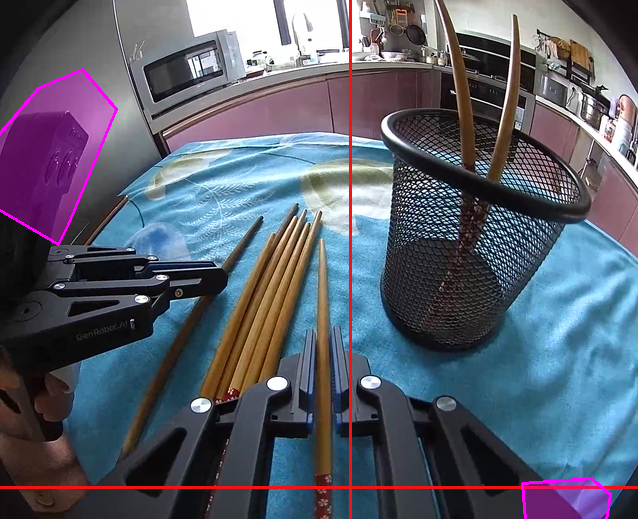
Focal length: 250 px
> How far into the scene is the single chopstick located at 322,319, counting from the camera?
13.2 centimeters
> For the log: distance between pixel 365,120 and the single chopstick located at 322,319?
137.8 centimeters
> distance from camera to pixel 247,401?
6.8 centimeters
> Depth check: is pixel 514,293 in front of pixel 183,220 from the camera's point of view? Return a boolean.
true
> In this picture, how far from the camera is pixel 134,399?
11.3 centimeters
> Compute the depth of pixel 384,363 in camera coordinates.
11.8 centimeters
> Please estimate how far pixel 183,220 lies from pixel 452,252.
25.0 centimeters
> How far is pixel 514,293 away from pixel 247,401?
11.1 centimeters
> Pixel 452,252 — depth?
7.6 centimeters
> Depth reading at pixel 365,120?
115.1 centimeters
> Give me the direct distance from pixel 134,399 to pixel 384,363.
16.2 centimeters
